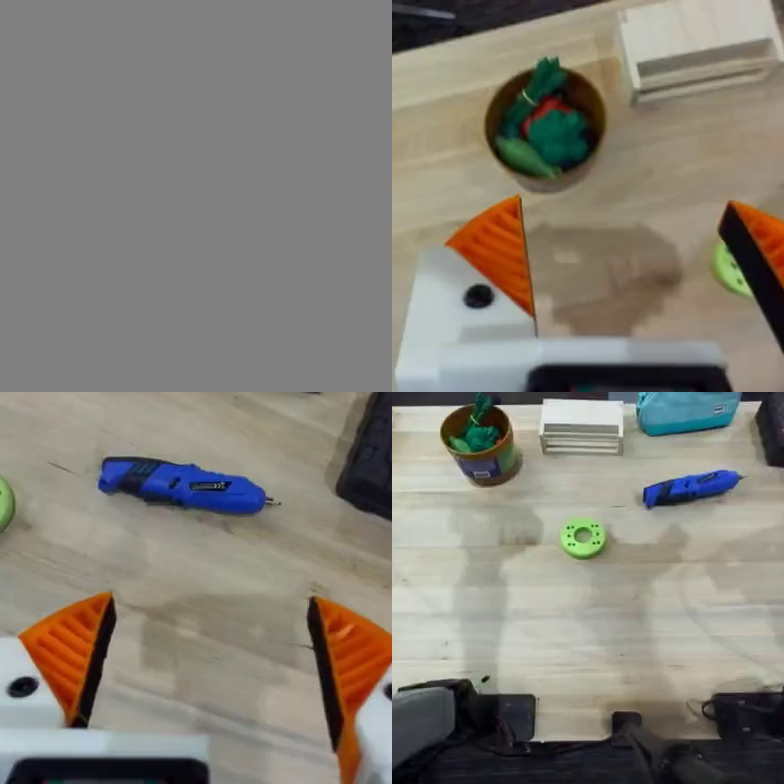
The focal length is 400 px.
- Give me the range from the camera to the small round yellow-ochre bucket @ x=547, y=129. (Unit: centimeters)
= 44.7
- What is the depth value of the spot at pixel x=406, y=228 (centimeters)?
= 50.4
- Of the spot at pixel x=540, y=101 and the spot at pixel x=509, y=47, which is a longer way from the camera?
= spot at pixel x=509, y=47
